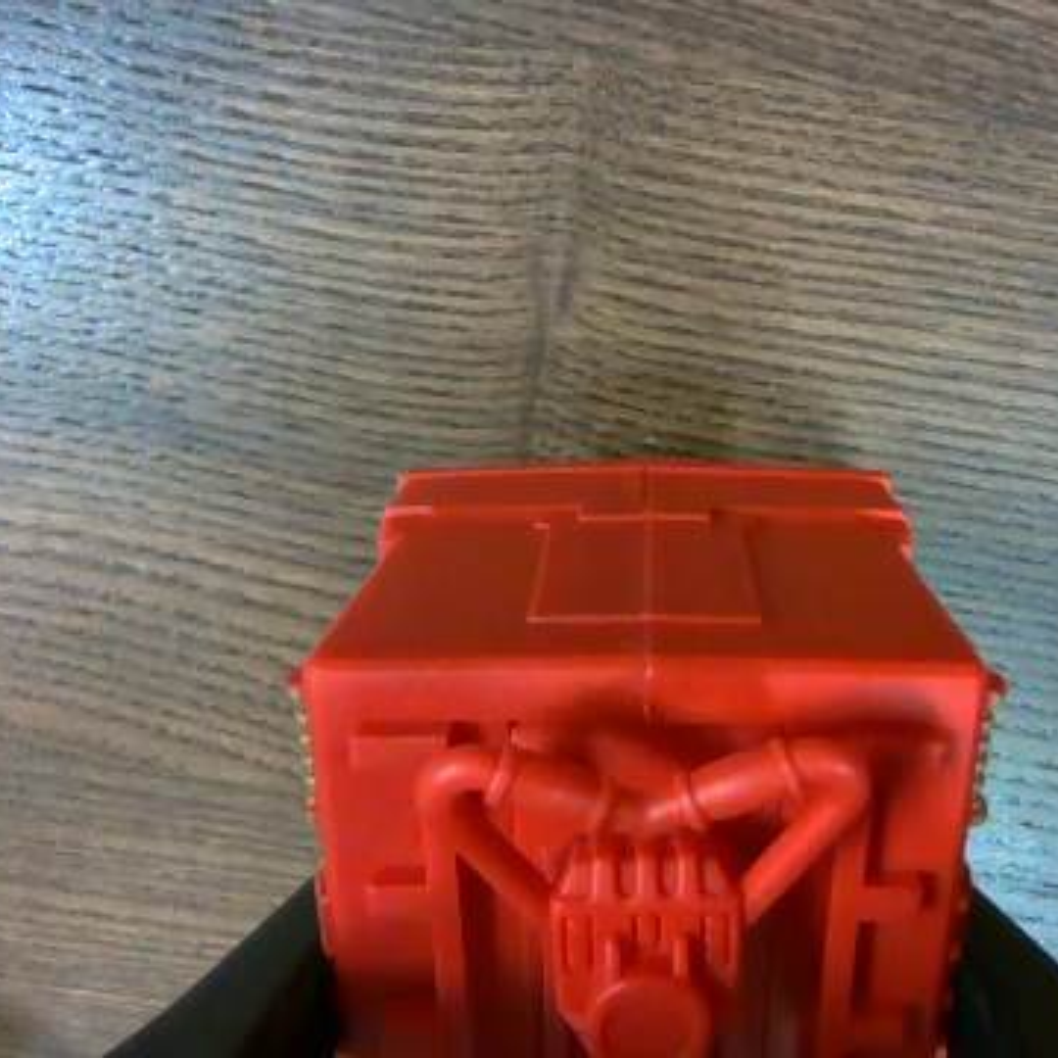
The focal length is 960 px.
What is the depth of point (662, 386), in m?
0.122
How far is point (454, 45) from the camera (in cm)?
11.0
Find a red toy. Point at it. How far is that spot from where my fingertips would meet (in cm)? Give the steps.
Where the fingertips would meet: at (656, 876), depth ≈ 9.5 cm
Red toy: at (645, 680), depth ≈ 6.3 cm
Forward = object depth - fingertip depth = 6.3 - 9.5 = -3.2 cm
Right of the fingertips ≈ -0.1 cm
Down from the fingertips ≈ -2.5 cm
Straight-line distance = sqrt(forward^2 + right^2 + down^2) = sqrt((-3.2)^2 + (-0.1)^2 + (-2.5)^2) = 4.1 cm
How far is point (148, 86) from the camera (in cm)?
11.1
